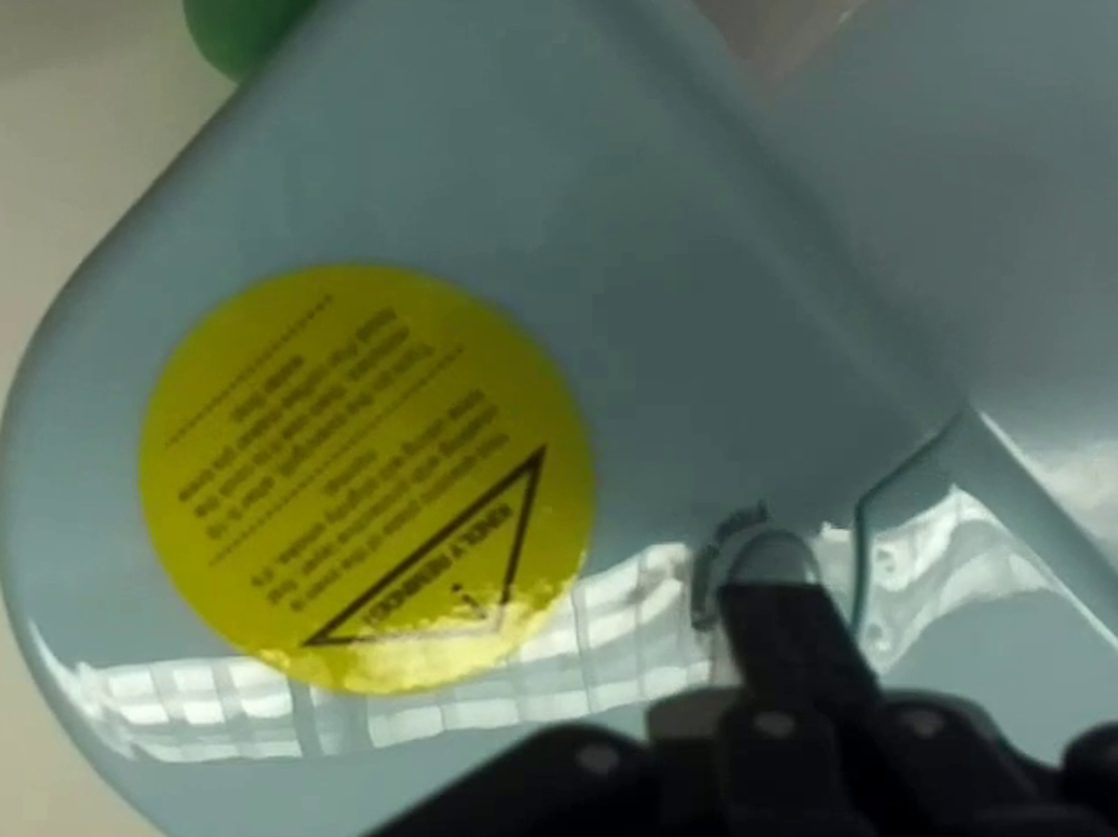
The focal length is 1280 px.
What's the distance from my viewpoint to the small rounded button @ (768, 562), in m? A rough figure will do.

0.18 metres

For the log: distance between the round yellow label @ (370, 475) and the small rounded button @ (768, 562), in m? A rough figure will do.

0.06 metres

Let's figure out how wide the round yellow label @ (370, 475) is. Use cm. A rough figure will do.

6 centimetres

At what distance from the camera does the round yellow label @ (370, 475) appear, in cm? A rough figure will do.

18 centimetres

